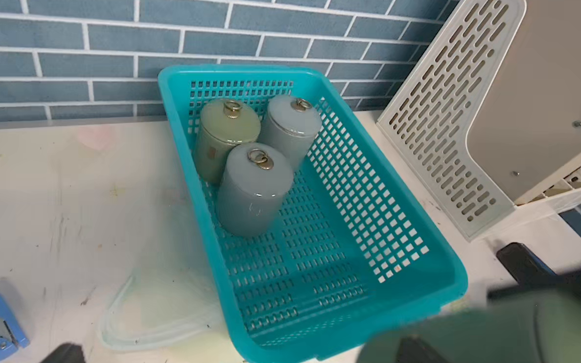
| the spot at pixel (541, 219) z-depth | 69cm |
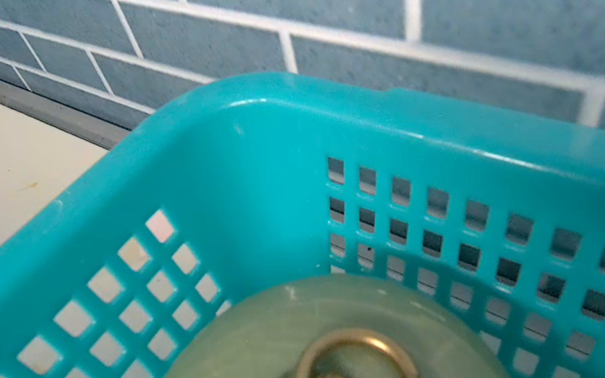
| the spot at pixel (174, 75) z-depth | 29cm |
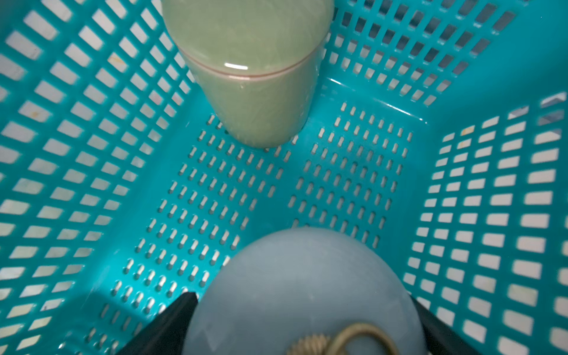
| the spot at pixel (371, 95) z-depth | 18cm |
